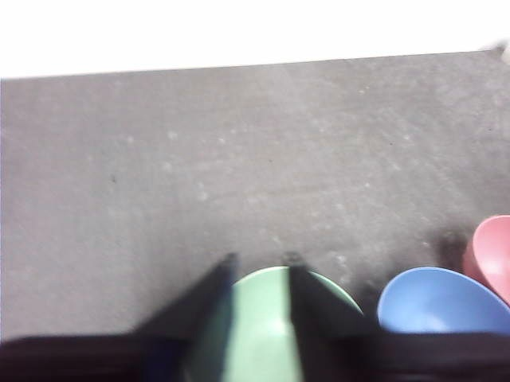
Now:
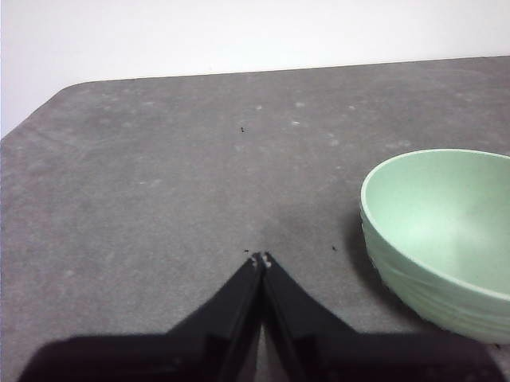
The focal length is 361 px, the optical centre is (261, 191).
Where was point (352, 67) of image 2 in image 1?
[226, 69]
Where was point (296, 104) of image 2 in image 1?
[169, 134]
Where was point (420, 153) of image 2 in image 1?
[258, 274]
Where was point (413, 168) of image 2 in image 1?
[253, 284]
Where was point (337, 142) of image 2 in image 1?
[206, 195]
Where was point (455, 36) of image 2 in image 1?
[320, 40]
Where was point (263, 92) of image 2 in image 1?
[134, 112]
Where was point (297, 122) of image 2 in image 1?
[170, 164]
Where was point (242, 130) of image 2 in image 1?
[114, 179]
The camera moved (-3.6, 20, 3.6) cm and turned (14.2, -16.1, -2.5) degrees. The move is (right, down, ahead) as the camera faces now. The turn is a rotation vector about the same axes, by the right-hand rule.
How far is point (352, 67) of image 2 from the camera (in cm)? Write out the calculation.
Match in image 1: (226, 69)
Lens distortion: small
With the camera's turn undone = (226, 69) rotated by (-14.2, 16.1, 2.5) degrees = (331, 163)
Shift in y = 163 - 67 = 96 px
Pixels from centre = 163 - 191 = -28 px
Depth = (focal length * move down - pixels from centre * move ahead) / shift = (361 * 20 - (-28) * 3.6) / 96 = (7220 - (-100.8)) / 96 = 7320.8 / 96 = 76.3 cm
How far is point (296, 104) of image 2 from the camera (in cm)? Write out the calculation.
Match in image 1: (169, 134)
Lens distortion: small
With the camera's turn undone = (169, 134) rotated by (-14.2, 16.1, 2.5) degrees = (274, 223)
Shift in y = 223 - 104 = 119 px
Pixels from centre = 223 - 191 = 32 px
Depth = (focal length * move down - pixels from centre * move ahead) / shift = (361 * 20 - 32 * 3.6) / 119 = (7220 - 115.2) / 119 = 7104.8 / 119 = 59.7 cm
